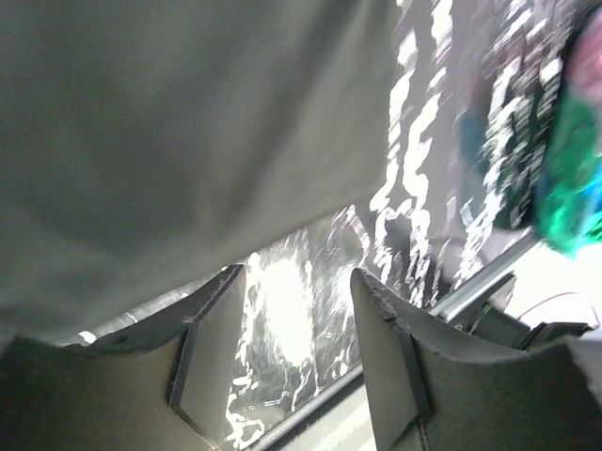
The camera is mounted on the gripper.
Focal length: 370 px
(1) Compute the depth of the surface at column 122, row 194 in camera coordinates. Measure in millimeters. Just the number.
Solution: 169
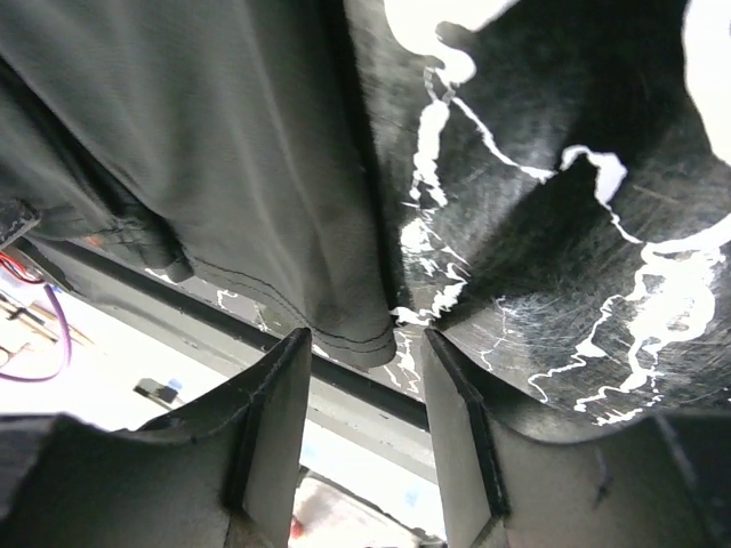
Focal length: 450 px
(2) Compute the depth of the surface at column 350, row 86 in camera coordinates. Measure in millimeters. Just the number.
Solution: 86
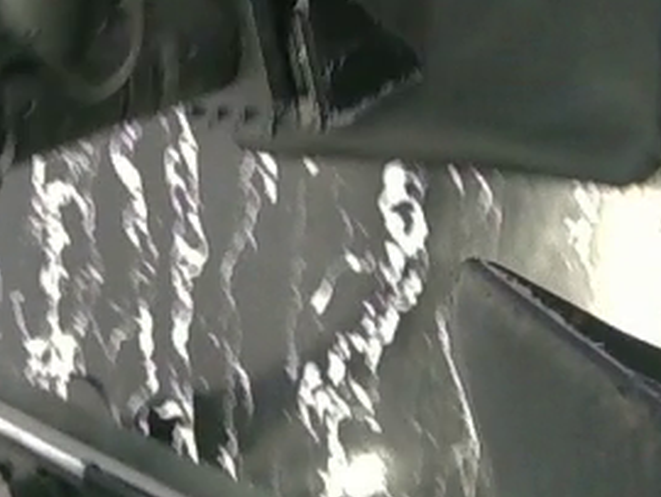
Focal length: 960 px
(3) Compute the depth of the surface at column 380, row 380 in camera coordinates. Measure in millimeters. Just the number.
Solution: 522
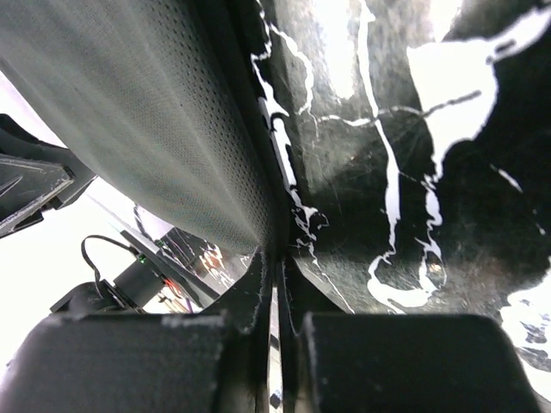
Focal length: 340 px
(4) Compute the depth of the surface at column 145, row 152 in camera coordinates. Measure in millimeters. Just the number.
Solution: 159
